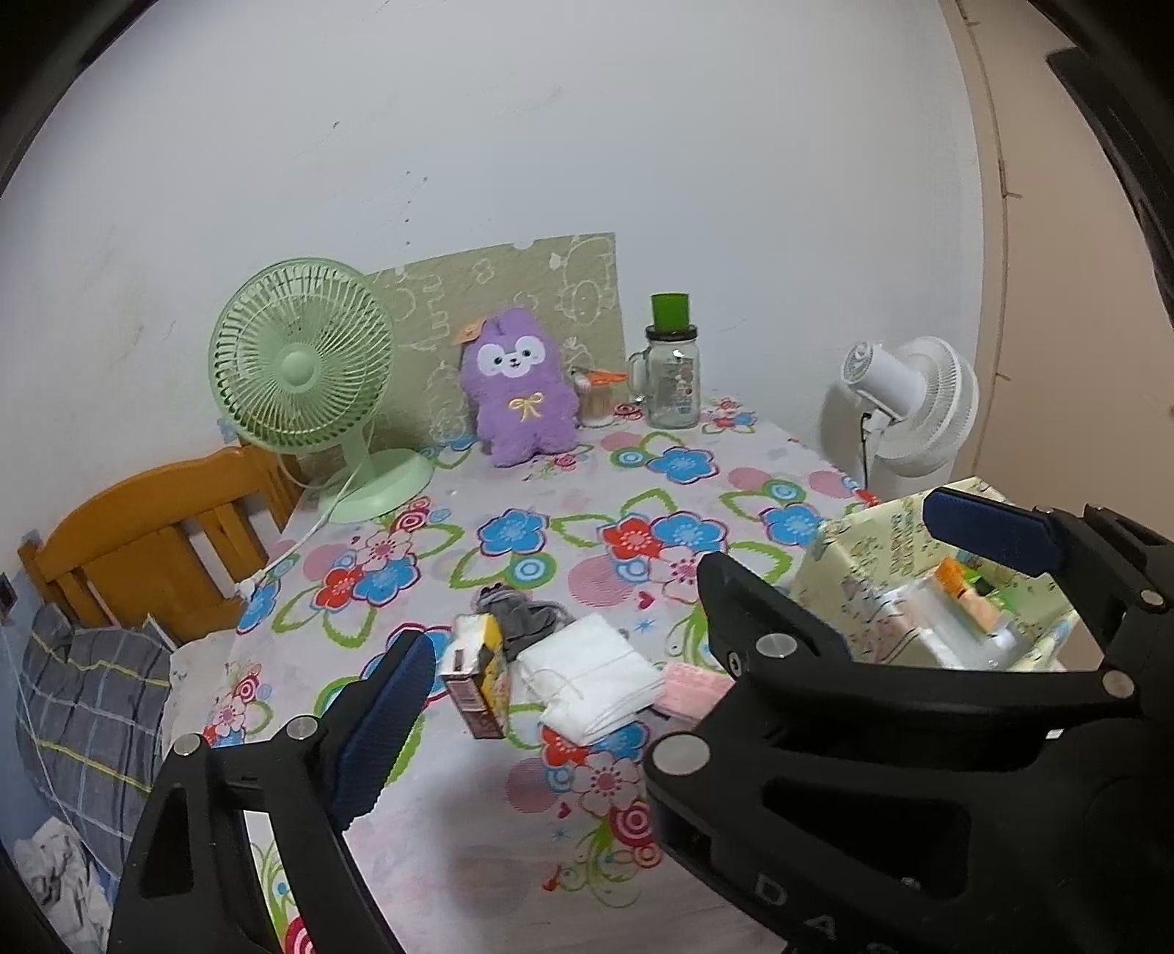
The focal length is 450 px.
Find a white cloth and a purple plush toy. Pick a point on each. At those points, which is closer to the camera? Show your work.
White cloth: pixel (593, 684), depth ~ 26.4 cm
Purple plush toy: pixel (511, 376), depth ~ 56.1 cm
Compare the depths: 26.4 < 56.1
Closer to the camera: white cloth
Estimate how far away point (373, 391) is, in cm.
44.2
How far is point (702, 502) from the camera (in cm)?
46.8
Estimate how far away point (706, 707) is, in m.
0.26
